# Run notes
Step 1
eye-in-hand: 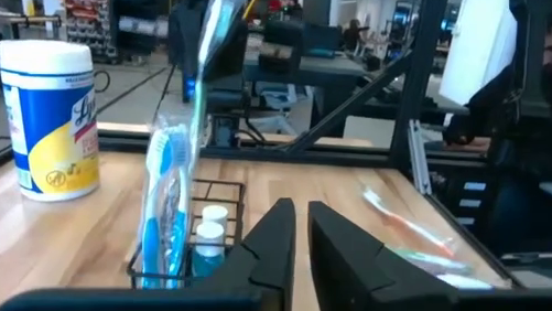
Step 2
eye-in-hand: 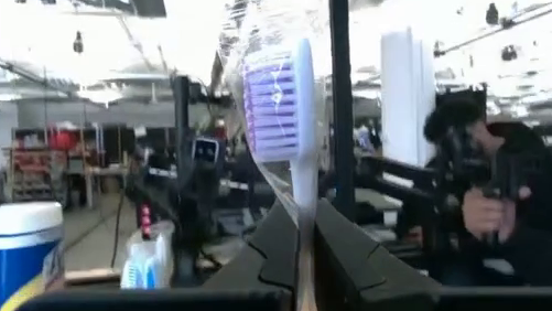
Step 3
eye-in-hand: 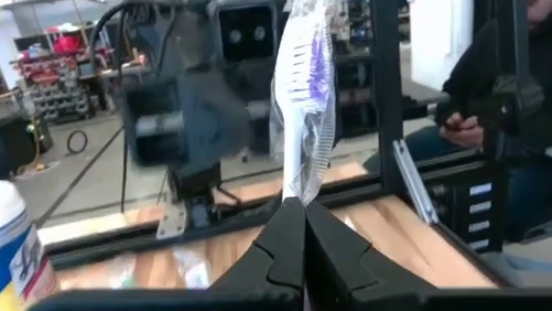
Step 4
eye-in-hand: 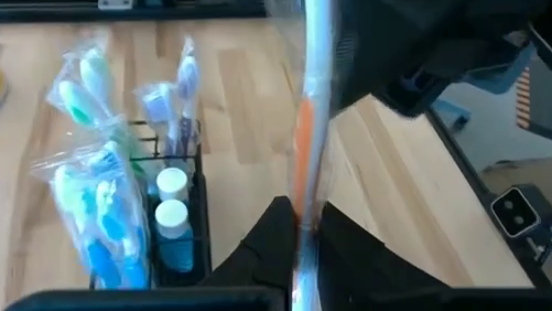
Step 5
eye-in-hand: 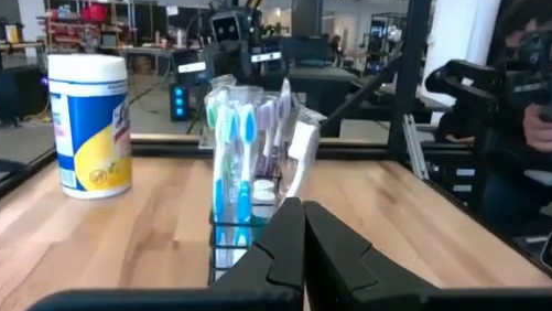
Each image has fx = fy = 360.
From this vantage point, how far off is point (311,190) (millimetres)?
590 millimetres
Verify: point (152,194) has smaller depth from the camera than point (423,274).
no
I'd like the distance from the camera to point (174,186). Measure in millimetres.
562 millimetres
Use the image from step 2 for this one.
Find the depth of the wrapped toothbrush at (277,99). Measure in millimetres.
85 millimetres
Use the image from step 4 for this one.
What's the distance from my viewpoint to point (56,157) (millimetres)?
387 millimetres
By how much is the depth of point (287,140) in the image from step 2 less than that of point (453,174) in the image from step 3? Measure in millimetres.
588 millimetres
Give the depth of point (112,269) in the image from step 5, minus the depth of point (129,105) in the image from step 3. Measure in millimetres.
150 millimetres
